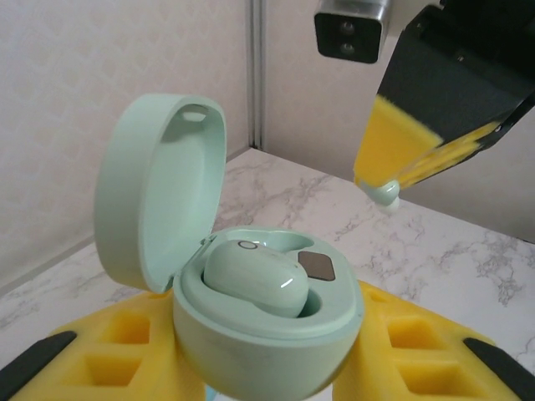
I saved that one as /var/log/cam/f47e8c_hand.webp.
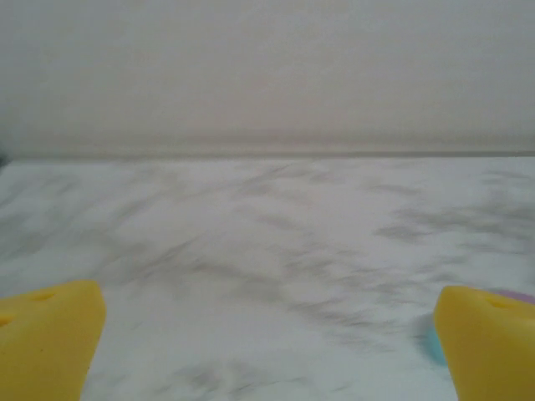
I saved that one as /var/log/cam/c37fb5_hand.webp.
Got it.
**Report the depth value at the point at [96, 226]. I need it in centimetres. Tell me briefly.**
The estimated depth of the point at [96, 226] from the camera is 43.3cm.

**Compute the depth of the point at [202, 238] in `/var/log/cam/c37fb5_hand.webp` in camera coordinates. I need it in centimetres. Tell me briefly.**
Looking through the camera, the point at [202, 238] in `/var/log/cam/c37fb5_hand.webp` is about 43.2cm away.

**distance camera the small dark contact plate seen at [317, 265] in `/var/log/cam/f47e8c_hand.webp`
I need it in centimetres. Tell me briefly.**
The depth of the small dark contact plate seen at [317, 265] in `/var/log/cam/f47e8c_hand.webp` is 7.7cm.

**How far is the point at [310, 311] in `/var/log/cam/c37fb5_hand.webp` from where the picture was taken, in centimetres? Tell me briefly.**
The range from the camera to the point at [310, 311] in `/var/log/cam/c37fb5_hand.webp` is 37.0cm.

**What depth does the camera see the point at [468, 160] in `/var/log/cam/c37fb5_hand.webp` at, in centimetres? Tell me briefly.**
Measured from the camera, the point at [468, 160] in `/var/log/cam/c37fb5_hand.webp` is 59.6cm away.

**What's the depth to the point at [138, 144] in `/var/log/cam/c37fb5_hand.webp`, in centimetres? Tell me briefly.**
From the lens, the point at [138, 144] in `/var/log/cam/c37fb5_hand.webp` is about 55.4cm away.

